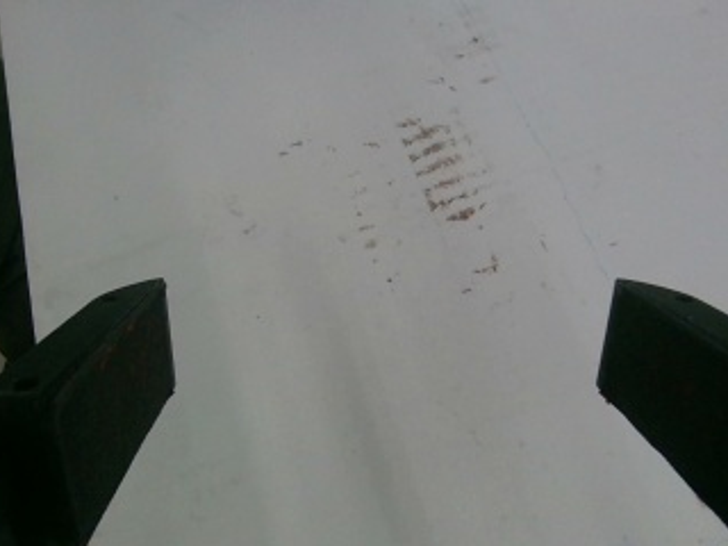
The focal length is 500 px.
Checking: how far is the surface at (x=385, y=48) from my camera right now? [mm]
=> Around 316mm.
the surface at (x=96, y=396) further than 200mm from cam
=> Nope.
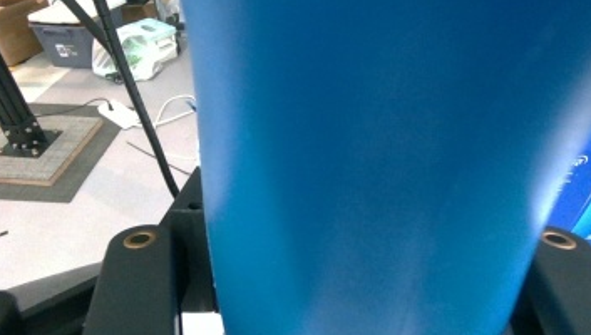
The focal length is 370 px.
Checking: how far is the surface at (x=19, y=156) from my camera right now? [mm]
=> Around 1435mm.
the surface at (x=169, y=161) further than 800mm from cam
=> Yep.
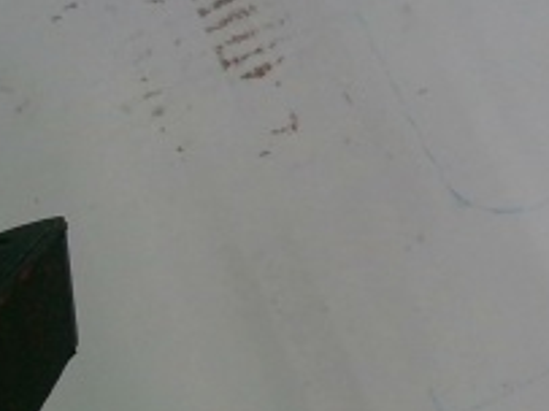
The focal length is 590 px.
Checking: how far is the surface at (x=288, y=242) from my camera right now? [mm]
=> Around 281mm.
the surface at (x=339, y=325) further than 600mm from cam
=> Nope.
